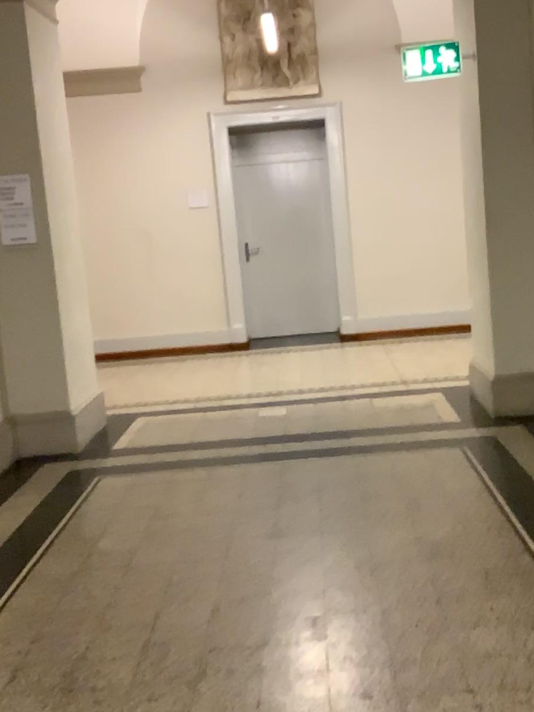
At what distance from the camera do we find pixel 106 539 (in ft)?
14.0

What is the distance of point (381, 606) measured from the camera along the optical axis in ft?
10.9

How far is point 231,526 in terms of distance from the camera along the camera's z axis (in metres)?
4.30

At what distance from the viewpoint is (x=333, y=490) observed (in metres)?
4.70

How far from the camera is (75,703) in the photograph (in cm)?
285

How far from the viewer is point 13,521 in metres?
4.61

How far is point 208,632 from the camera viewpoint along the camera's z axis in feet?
10.6
